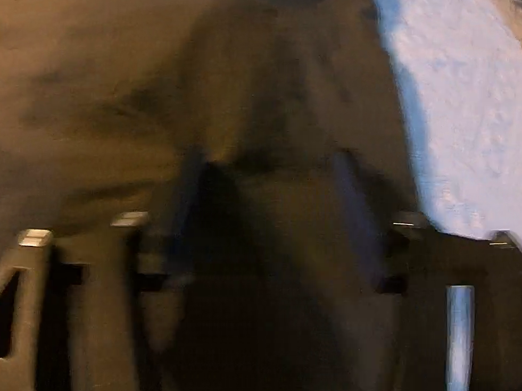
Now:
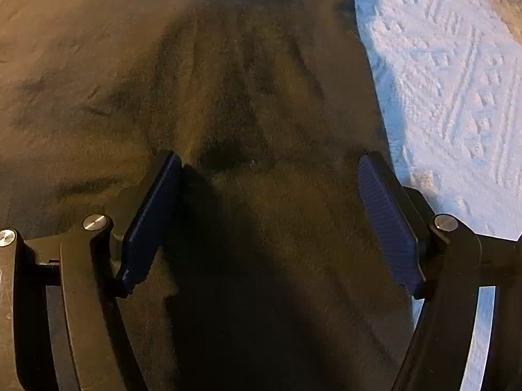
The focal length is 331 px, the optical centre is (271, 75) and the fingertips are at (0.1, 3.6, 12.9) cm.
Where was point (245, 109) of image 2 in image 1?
[274, 113]
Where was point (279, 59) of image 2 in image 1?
[306, 63]
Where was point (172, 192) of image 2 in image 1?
[199, 194]
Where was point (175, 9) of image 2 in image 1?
[199, 5]
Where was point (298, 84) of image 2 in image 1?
[326, 90]
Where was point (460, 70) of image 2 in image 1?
[477, 84]
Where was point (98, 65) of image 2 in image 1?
[118, 59]
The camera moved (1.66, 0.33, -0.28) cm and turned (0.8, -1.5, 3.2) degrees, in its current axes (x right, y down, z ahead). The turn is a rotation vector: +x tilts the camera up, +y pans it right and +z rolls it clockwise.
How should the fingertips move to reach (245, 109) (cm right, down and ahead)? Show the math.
Same point in image 1: (274, 113)
Lens distortion: small
Without the rotation = (274, 113) rotated by (-0.8, 1.5, -3.2) degrees = (285, 117)
Disparity in x = 285 - 245 = 40 px
Pixels from centre = 285 - 271 = 14 px
Depth = (focal length × move right - pixels from centre × move ahead) / disparity = (331 × 1.66 - 14 × (-0.28)) / 40 = (549.46 - (-3.92)) / 40 = 553.38 / 40 = 13.8 cm
Right of the camera = (x - centre x) × depth / focal length = (245 - 271) × 13.8 / 331 = -1.1 cm
Down from the camera = (y - centre y) × depth / focal length = (109 - 75) × 13.8 / 331 = 1.4 cm
Offset = (right, down, depth) - fingertips = (-1.1, 1.4, 13.8) - (0.1, 3.6, 12.9) = (-1.2, -2.2, 0.9) cm
If I closed now, would that point be between the fingertips? no
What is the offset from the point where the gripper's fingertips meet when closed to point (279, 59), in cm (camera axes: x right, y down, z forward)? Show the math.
Same point in image 1: (306, 63)
Lens distortion: small
Without the rotation = (306, 63) rotated by (-0.8, 1.5, -3.2) degrees = (314, 65)
Disparity in x = 314 - 279 = 35 px
Pixels from centre = 314 - 271 = 43 px
Depth = (focal length × move right - pixels from centre × move ahead) / disparity = (331 × 1.66 - 43 × (-0.28)) / 35 = (549.46 - (-12.04)) / 35 = 561.5 / 35 = 16.0 cm
Right of the camera = (x - centre x) × depth / focal length = (279 - 271) × 16.0 / 331 = 0.4 cm
Down from the camera = (y - centre y) × depth / focal length = (59 - 75) × 16.0 / 331 = -0.8 cm
Offset = (right, down, depth) - fingertips = (0.4, -0.8, 16.0) - (0.1, 3.6, 12.9) = (0.3, -4.4, 3.1) cm
If I closed now, would that point be between the fingertips? no
